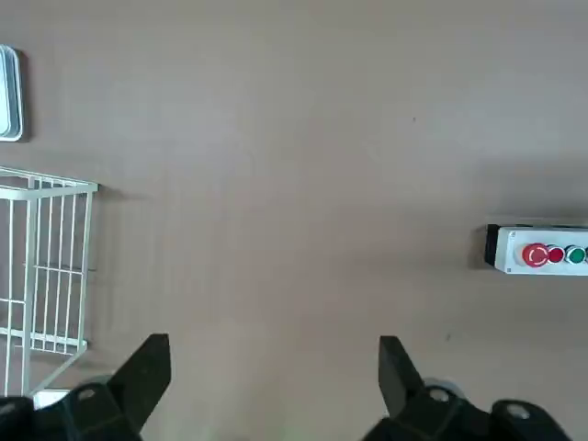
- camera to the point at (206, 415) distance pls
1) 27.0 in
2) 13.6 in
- 1)
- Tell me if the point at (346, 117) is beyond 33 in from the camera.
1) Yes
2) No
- 2)
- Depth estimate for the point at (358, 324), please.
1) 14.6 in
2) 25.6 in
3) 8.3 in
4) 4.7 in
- 2)
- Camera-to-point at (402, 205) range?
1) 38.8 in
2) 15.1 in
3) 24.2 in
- 3)
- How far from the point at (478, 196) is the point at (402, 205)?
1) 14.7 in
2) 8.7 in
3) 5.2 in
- 3)
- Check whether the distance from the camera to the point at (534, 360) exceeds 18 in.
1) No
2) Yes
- 2)
